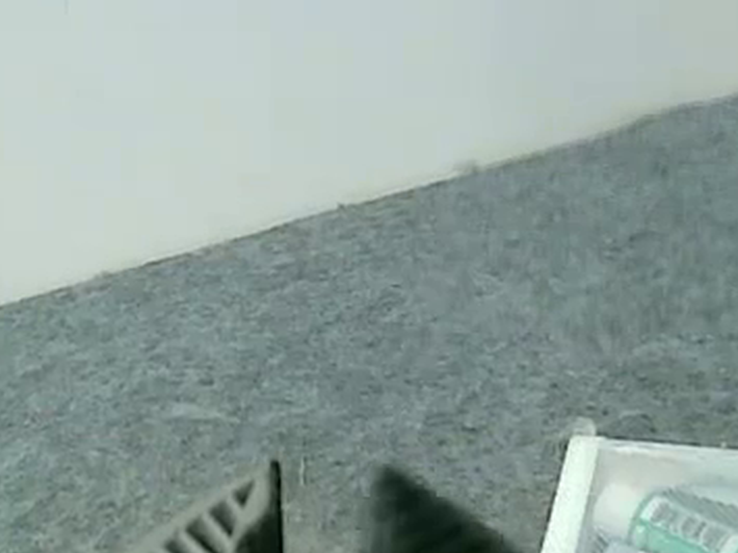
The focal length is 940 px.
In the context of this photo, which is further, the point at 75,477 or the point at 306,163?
the point at 306,163

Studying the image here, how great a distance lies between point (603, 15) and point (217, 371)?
0.289 meters

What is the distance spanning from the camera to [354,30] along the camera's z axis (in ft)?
1.623

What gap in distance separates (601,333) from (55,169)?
0.292 meters

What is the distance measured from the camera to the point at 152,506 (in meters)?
0.360

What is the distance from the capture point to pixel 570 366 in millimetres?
378

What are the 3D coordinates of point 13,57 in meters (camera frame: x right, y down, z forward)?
(-0.167, -0.103, 0.451)

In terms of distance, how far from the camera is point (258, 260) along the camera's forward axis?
49.2 cm

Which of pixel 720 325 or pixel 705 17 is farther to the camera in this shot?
pixel 705 17

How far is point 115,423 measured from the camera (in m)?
0.407

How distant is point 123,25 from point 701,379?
0.307 meters

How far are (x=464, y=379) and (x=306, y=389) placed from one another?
0.224 feet

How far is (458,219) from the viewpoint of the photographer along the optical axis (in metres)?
0.482

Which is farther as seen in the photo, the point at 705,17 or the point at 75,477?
the point at 705,17

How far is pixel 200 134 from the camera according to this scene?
0.508 m

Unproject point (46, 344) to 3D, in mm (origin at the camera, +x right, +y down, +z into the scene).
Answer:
(-160, 34, 465)

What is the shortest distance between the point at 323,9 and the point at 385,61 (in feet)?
0.153

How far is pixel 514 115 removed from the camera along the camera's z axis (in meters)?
0.550

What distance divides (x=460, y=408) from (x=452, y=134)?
222mm

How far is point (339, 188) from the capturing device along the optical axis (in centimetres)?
54.7

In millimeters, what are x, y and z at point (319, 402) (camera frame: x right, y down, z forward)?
(-21, 53, 392)
